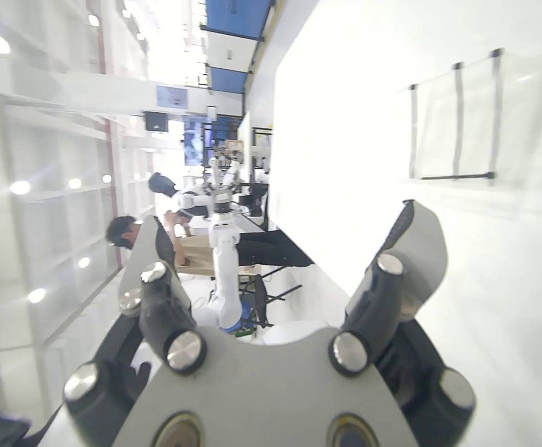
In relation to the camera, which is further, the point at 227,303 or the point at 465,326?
the point at 227,303

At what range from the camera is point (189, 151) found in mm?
4931

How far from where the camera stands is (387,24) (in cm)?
26.1

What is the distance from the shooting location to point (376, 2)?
275mm

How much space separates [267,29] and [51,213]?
5062 millimetres

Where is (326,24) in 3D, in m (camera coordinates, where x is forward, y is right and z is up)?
(0.405, 0.117, 0.415)

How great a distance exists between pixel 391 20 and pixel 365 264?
13.20 inches

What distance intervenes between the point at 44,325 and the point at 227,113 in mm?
5391

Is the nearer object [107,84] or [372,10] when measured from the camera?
[372,10]

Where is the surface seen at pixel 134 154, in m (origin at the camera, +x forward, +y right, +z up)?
(5.456, -3.522, 1.825)

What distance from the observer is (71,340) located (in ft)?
13.762

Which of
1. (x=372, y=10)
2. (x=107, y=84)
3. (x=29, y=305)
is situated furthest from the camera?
(x=107, y=84)

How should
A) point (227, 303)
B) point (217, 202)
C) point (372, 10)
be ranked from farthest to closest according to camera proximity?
point (227, 303)
point (217, 202)
point (372, 10)

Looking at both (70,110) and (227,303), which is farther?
(70,110)

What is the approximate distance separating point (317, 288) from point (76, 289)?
16.619 feet

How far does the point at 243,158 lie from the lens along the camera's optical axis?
1.976m

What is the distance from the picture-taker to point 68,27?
14.317 ft

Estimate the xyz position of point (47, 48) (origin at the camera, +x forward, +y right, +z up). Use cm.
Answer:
(398.0, -445.6, 350.3)

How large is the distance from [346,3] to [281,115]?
0.379 meters

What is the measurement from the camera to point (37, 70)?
414.3 centimetres

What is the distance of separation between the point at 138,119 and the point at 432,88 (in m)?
6.589

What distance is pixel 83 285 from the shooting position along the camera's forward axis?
464.8cm

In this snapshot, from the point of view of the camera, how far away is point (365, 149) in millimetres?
319
